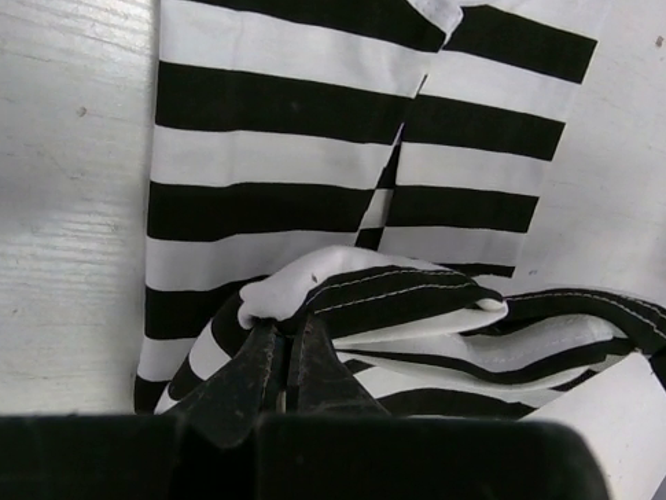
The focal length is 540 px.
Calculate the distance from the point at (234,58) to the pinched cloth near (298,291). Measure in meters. about 0.088 meters
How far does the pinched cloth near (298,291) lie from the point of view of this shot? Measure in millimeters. about 141 millimeters
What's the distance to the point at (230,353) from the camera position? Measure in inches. about 6.0 inches
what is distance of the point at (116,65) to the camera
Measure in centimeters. about 16.5 centimeters
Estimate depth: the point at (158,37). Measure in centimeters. about 16.8 centimeters
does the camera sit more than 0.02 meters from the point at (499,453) yes
